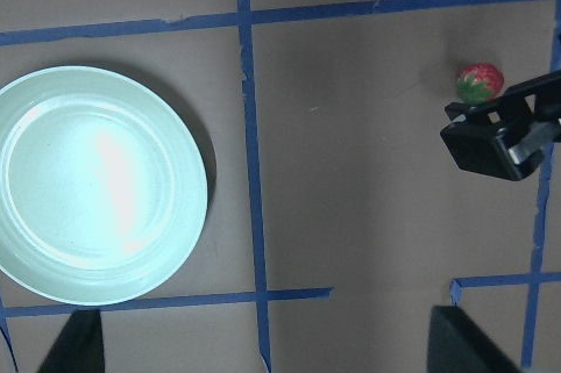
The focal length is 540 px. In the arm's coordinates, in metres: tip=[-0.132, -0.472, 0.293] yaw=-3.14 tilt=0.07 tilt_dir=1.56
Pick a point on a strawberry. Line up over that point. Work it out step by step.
Strawberry: pixel (481, 80)
Spot straight below the gripper: (247, 138)
Offset right in the image ≈ 0.170 m
Offset up in the image ≈ 0.047 m
Image right, in the arm's axes = (cos(yaw), sin(yaw)) = (cos(-3.14), sin(-3.14)) = (-1.000, -0.002)
Image up, in the arm's axes = (-sin(yaw), cos(yaw)) = (0.002, -1.000)
Move = offset right * image right + offset up * image up = 0.170 * (-1.000, -0.002) + 0.047 * (0.002, -1.000) = (-0.170, -0.047) m
New position = tip + move = (-0.132, -0.472) + (-0.170, -0.047) = (-0.302, -0.519) m
Distance to move = sqrt((-0.170)^2 + (-0.047)^2) = 0.176 m
Lined up before the move (within 0.02 m)? 0.176 >= 0.02, so no
